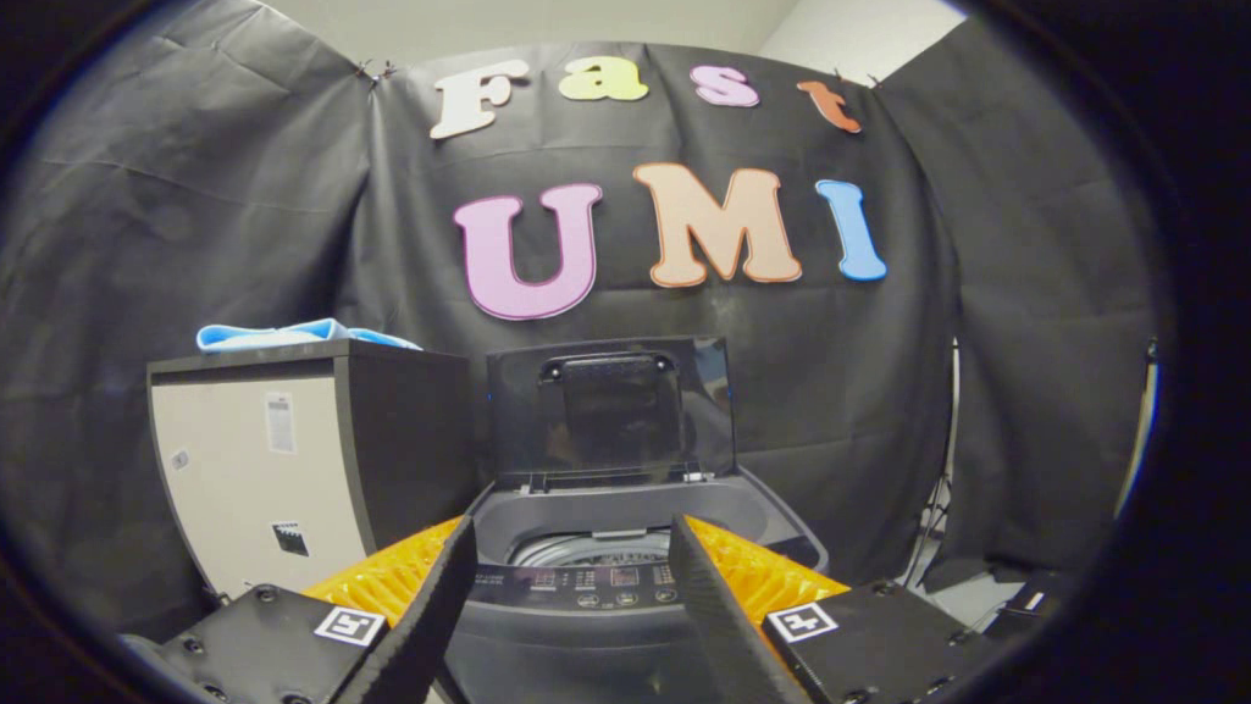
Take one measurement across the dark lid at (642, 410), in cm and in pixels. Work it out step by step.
Physical size ≈ 35.3 cm
Edges: (491, 418), (730, 406)
Size in the image = √((730 − 491)² + (418 − 406)²) = 239 px
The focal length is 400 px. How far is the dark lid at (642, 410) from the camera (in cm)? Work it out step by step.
Depth = focal length × physical size ÷ size in the image = 400 × 35.3 ÷ 239 = 59.1 cm
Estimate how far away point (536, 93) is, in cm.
79.2
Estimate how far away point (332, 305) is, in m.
0.80
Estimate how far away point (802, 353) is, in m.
0.77
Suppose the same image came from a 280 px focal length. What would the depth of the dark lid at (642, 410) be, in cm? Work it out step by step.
Depth = focal length × physical size ÷ size in the image = 280 × 35.3 ÷ 239 = 41.4 cm
